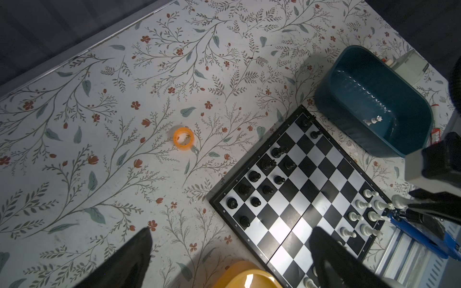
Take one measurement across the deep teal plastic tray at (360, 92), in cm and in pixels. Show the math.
Real span ≈ 17.0 cm
Edge pixels: (350, 137), (401, 77)
Span in the image = √((401 - 350)² + (137 - 77)²) = 79 px
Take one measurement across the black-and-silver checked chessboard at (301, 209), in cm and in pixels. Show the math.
Real span ≈ 28.0 cm
Edge pixels: (253, 253), (354, 162)
Span in the image = √((354 - 253)² + (253 - 162)²) = 136 px
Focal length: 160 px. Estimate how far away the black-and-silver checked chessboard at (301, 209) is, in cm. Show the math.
Depth = focal length · real span / span in the image = 160 · 28.0 / 136 = 32.9 cm
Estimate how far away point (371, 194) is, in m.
0.330
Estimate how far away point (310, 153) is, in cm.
34.1
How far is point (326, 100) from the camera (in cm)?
34.8
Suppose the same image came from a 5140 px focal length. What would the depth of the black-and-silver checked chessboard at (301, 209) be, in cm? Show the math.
Depth = focal length · real span / span in the image = 5140 · 28.0 / 136 = 1058.2 cm
